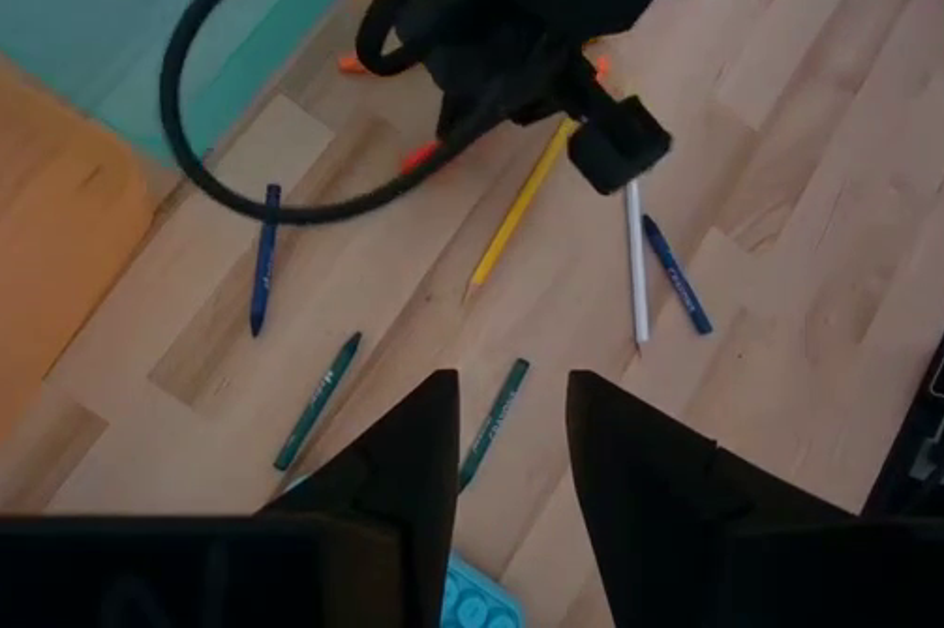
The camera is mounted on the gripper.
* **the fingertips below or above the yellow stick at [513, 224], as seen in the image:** below
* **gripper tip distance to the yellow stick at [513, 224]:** 277 mm
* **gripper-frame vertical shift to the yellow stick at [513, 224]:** 31 mm down
